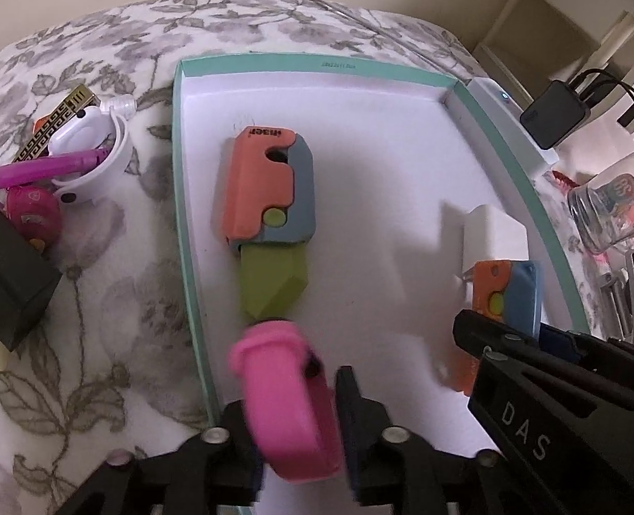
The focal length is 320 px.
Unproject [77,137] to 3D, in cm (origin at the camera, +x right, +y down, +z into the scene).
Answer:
(-13.4, -7.4, 13.4)

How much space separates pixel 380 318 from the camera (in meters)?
0.149

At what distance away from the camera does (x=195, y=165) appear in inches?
6.39

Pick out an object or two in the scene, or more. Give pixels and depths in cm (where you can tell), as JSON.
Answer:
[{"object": "black box", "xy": [5, 281]}, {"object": "green blade", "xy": [273, 276], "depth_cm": 13.1}, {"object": "purple marker", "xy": [44, 169], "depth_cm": 11.0}]

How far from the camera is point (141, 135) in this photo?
0.167 metres

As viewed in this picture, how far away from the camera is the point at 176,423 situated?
0.111 metres

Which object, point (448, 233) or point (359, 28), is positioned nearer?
point (448, 233)

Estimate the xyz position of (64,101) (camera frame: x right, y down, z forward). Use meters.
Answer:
(-0.144, -0.099, 0.126)

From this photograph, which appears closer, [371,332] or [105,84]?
[371,332]

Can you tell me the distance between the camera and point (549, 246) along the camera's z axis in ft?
0.600

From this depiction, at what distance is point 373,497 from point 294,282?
0.091m

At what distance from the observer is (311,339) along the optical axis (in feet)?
0.449

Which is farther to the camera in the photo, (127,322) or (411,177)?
(411,177)

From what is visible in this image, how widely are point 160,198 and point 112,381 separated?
0.095 metres

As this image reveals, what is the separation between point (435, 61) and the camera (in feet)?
0.966

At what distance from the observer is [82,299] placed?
12.1cm

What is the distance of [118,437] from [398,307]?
0.147 meters

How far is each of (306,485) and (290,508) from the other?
1.3cm
